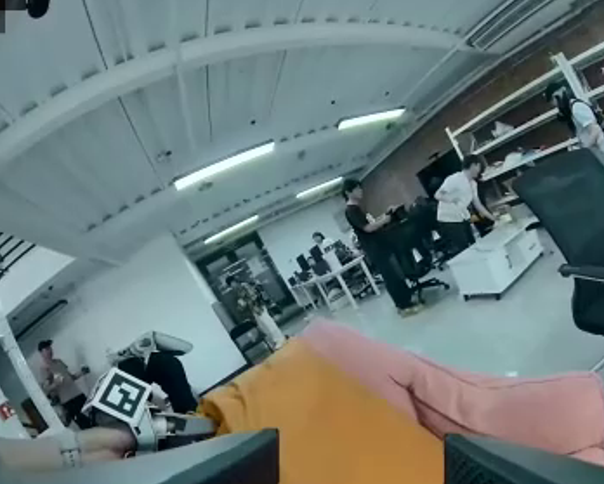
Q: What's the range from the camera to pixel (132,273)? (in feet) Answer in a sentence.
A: The camera's distance to pixel (132,273) comes out to 14.2 ft.
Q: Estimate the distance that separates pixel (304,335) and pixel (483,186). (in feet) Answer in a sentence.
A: A string stretched from pixel (304,335) to pixel (483,186) would measure 14.3 ft.
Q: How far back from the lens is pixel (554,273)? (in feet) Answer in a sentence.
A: Seen from the camera, pixel (554,273) lies at a depth of 5.4 ft.
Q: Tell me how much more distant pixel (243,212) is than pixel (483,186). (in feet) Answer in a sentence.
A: The distance from the camera to pixel (243,212) minus the distance to pixel (483,186) comes out to 5.7 ft.
